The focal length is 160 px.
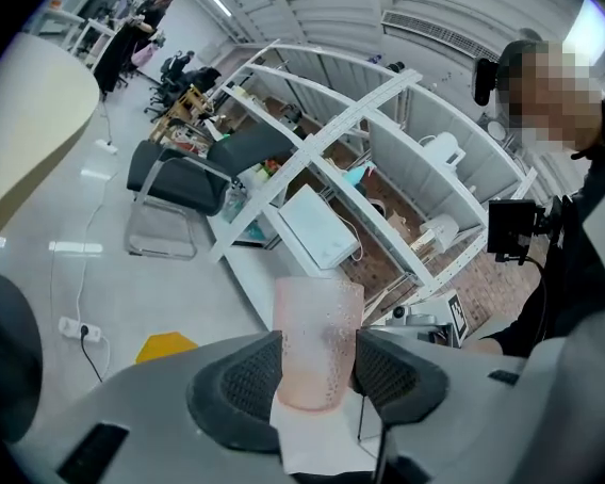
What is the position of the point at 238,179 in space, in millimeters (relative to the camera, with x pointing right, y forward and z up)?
(-321, 760, 309)

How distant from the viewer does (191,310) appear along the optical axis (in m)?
0.762

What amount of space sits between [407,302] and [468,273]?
40.09 inches

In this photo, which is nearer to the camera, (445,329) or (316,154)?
(445,329)

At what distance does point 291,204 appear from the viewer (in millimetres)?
996

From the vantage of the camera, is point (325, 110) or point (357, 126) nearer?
point (357, 126)

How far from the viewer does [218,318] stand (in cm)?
86.4

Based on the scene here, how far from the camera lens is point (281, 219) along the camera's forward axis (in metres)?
1.008

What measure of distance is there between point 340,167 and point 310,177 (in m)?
0.316

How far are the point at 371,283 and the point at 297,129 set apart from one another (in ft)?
4.431

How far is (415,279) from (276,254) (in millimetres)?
1256

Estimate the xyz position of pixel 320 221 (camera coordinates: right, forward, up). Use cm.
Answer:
(9.7, 89.2, 11.7)

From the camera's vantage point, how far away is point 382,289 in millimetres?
1251

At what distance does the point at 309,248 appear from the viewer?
90.0 centimetres

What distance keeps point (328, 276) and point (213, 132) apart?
1.837m

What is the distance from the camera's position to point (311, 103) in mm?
1323

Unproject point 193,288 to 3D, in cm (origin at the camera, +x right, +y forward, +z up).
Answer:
(-66.9, 87.4, -27.2)

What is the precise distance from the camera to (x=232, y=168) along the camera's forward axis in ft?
2.519

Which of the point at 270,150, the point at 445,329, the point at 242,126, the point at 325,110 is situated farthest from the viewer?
the point at 242,126

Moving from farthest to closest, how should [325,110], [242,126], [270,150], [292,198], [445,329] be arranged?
[242,126], [325,110], [292,198], [270,150], [445,329]

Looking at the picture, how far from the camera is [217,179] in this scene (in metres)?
0.837

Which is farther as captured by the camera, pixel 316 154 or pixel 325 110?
pixel 325 110

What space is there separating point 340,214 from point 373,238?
0.376m
